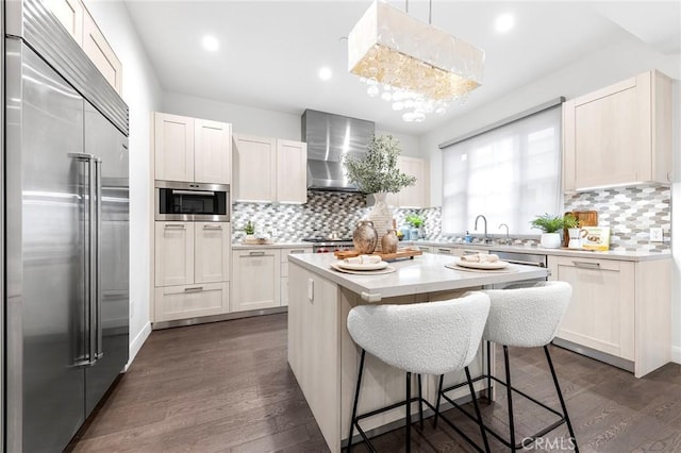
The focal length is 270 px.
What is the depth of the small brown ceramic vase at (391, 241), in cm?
185.0
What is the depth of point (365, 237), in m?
1.766
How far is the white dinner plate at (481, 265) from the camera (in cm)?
142.5
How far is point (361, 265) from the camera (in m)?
1.307
